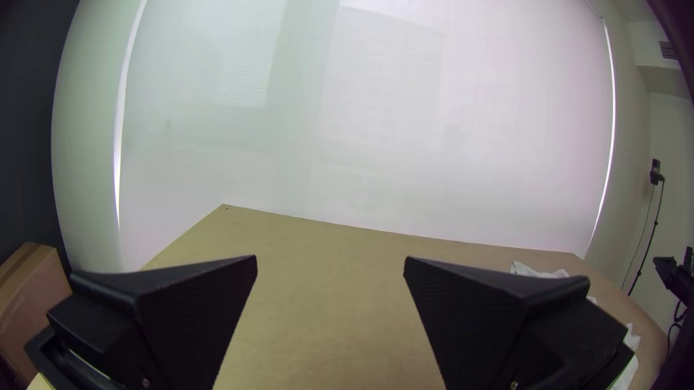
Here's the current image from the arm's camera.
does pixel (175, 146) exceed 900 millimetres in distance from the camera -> No
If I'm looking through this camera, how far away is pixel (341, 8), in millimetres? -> 460 millimetres
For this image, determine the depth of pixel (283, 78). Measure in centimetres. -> 50.2 centimetres
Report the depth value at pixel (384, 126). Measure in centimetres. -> 53.4 centimetres
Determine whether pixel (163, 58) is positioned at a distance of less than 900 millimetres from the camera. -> Yes
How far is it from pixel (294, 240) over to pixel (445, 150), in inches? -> 15.9 inches
